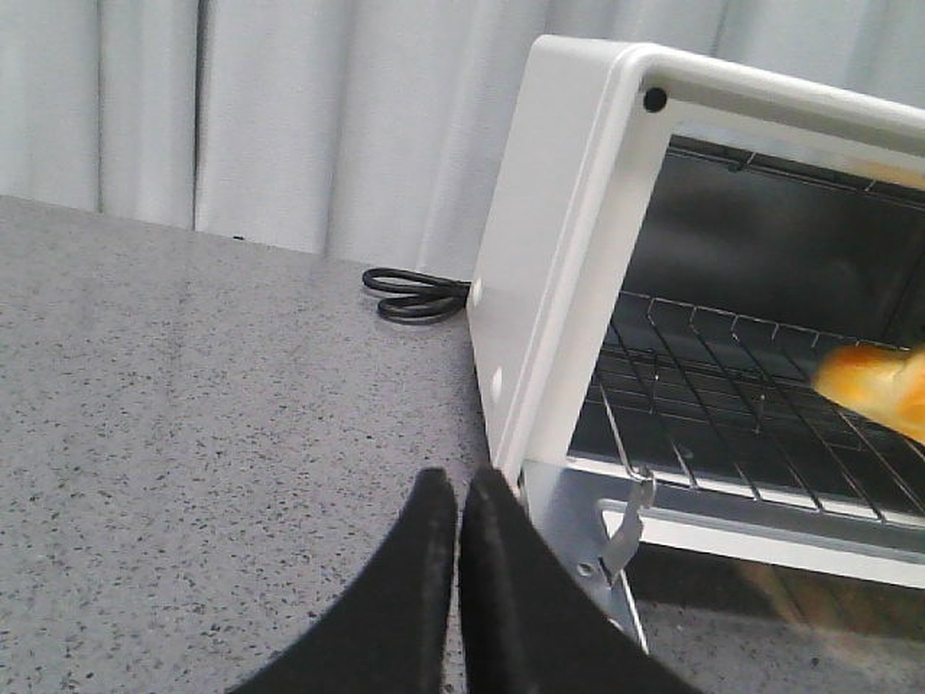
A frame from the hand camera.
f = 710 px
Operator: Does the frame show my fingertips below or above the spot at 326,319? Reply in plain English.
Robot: In the frame, the fingertips are below the spot at 326,319.
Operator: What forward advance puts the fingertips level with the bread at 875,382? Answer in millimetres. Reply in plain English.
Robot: The axial distance from the jaws to the bread at 875,382 is 173 mm.
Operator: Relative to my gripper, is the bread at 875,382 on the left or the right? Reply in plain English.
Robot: With the gripper as reference, the bread at 875,382 sits to the right.
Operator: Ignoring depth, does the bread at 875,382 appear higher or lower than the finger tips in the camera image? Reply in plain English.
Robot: The bread at 875,382 is higher in the camera image.
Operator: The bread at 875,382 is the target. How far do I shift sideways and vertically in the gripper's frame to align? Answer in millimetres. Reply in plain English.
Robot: The alignment correction needed for the bread at 875,382 in the gripper frame is 175 mm to the right and 59 mm down.
